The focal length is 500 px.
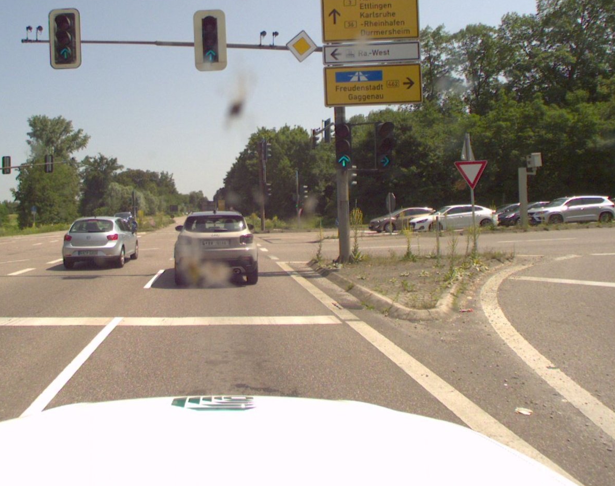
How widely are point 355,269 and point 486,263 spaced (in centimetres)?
320

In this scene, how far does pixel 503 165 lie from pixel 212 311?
1830 inches

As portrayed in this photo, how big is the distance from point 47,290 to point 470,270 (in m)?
8.78

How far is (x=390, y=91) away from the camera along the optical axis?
1289 centimetres

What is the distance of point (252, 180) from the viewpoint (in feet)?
244

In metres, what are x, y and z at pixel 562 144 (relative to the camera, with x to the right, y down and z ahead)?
(20.13, -8.17, 46.01)

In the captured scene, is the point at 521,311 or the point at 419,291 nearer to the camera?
the point at 521,311

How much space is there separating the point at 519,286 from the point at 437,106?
49.5 meters

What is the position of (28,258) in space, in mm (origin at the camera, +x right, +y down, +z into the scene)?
(-9830, 609, 16143)

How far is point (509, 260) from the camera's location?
46.5 ft

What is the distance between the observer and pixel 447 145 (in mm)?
50533

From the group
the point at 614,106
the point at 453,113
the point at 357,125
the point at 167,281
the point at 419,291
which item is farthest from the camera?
the point at 357,125

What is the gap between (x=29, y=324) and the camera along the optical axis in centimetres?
630

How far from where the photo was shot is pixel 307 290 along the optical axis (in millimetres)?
9694

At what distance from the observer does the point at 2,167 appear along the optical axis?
33.5m

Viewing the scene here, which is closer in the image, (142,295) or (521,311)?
(521,311)

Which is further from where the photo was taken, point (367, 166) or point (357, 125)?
point (357, 125)

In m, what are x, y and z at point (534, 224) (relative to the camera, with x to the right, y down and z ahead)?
(11.87, -1.11, 30.61)

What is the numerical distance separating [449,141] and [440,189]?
279 inches

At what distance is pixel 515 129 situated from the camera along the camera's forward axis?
51064 millimetres

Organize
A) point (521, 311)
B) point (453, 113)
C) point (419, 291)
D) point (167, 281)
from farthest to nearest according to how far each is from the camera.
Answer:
point (453, 113) → point (167, 281) → point (419, 291) → point (521, 311)

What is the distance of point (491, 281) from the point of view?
10.8 m

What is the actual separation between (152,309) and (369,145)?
49.0 meters
